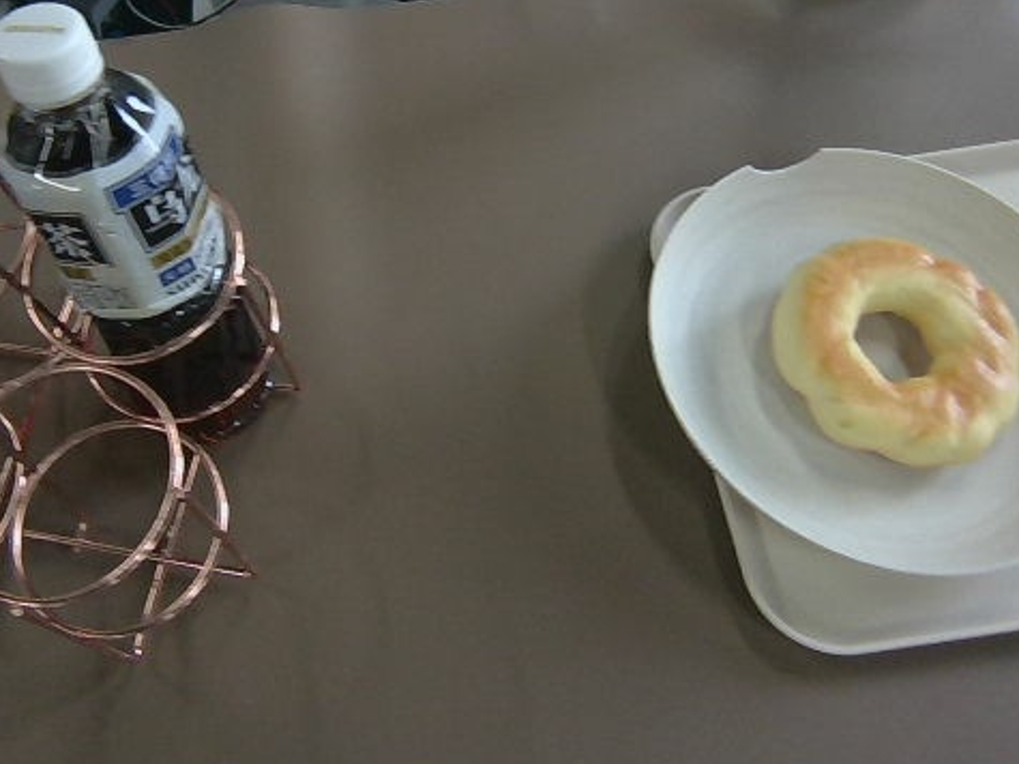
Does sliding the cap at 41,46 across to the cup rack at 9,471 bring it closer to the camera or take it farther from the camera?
farther
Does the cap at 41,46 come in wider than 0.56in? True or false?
true
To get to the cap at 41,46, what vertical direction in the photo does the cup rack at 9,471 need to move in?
up
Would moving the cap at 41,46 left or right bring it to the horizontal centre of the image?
right
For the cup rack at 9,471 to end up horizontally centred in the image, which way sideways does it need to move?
right
